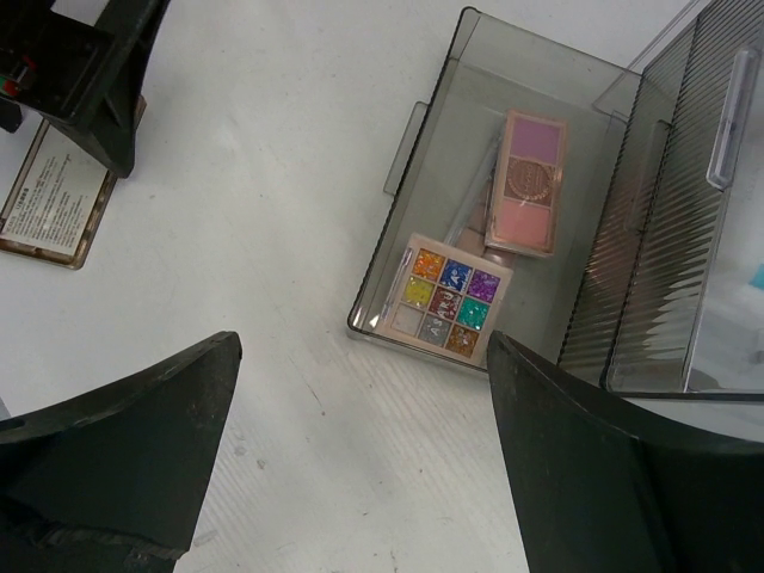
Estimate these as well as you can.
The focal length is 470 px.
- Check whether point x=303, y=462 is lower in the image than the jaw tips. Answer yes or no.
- Yes
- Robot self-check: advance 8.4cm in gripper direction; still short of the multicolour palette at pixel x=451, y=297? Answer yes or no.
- Yes
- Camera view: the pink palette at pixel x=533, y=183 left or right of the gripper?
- Right
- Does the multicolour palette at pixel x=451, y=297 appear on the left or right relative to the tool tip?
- Right
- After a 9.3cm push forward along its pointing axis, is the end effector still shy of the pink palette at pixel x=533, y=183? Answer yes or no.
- Yes
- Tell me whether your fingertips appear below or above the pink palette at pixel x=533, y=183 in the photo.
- Below
